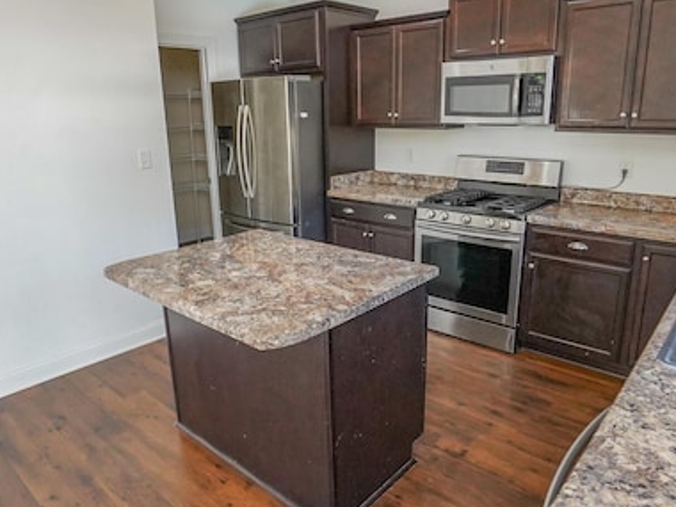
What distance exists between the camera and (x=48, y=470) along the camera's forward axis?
2378 millimetres

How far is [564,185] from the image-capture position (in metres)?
3.47

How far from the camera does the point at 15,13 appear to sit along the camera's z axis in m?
2.77

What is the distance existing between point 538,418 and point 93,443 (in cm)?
224

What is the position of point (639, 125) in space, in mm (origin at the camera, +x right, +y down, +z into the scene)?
(1702, -724, 2873)

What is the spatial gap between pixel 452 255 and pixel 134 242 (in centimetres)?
214

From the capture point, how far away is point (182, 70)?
5093 millimetres

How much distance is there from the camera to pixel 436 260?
11.7 feet

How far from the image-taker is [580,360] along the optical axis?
312 cm

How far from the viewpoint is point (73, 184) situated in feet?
10.3

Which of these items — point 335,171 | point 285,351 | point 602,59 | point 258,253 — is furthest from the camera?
point 335,171

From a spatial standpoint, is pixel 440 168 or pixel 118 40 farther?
pixel 440 168

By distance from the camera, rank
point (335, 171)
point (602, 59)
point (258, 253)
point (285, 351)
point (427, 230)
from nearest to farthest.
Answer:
point (285, 351)
point (258, 253)
point (602, 59)
point (427, 230)
point (335, 171)

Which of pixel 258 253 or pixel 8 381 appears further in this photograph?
pixel 8 381

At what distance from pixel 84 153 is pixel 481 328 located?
275cm

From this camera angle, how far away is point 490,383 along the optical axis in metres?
3.01

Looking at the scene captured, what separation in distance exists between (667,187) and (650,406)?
248cm

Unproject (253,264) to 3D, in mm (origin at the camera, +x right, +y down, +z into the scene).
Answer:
(-359, 43, 2205)

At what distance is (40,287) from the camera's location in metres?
3.07

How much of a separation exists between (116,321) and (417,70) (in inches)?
108

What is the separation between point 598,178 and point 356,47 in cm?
203

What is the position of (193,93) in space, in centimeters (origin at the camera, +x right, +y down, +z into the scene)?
(-127, -141, 453)
